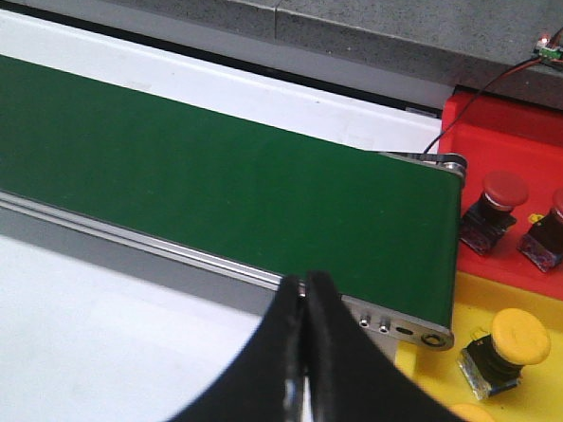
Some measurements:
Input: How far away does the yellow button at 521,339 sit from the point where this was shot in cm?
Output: 30 centimeters
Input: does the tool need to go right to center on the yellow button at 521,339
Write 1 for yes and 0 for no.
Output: 1
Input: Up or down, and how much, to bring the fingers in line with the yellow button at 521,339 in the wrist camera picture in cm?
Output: down 13 centimeters
